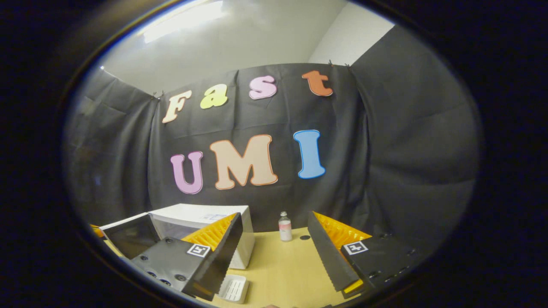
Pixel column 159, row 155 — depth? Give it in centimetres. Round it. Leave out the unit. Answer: 80
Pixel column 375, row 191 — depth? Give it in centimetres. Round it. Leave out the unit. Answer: 65
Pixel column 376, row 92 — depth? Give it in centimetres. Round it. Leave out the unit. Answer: 59
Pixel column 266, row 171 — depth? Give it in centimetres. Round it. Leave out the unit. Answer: 74
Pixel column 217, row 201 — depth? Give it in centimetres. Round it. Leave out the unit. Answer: 73
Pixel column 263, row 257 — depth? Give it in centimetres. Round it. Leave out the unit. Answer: 43
